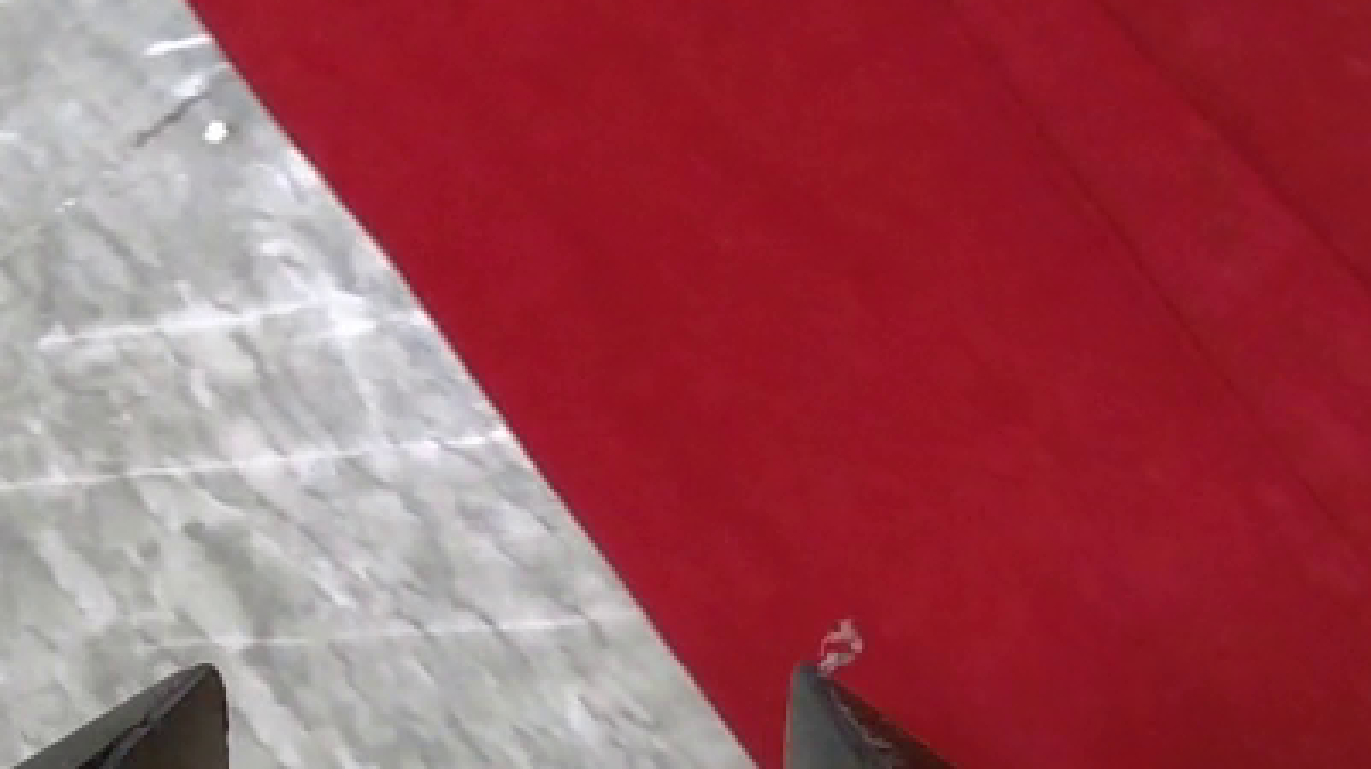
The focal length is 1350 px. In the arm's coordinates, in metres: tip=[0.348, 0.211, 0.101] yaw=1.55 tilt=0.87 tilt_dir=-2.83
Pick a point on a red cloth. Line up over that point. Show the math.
Red cloth: pixel (1003, 182)
Where the gripper would land: (694, 615)
Gap right in the image ~ 0.047 m
Gap up in the image ~ 0.068 m
Image right, in the arm's axes = (cos(yaw), sin(yaw)) = (cos(1.55), sin(1.55)) = (0.021, 1.000)
Image up, in the arm's axes = (-sin(yaw), cos(yaw)) = (-1.000, 0.021)
Move = gap right * image right + gap up * image up = 0.047 * (0.021, 1.000) + 0.068 * (-1.000, 0.021) = (-0.067, 0.048) m
Target = tip + move = (0.348, 0.211) + (-0.067, 0.048) = (0.281, 0.259) m
Length of the move = sqrt((-0.067)**2 + 0.048**2) = 0.082 m
Lined up before the move (within 0.02 m)? 0.082 >= 0.02, so no
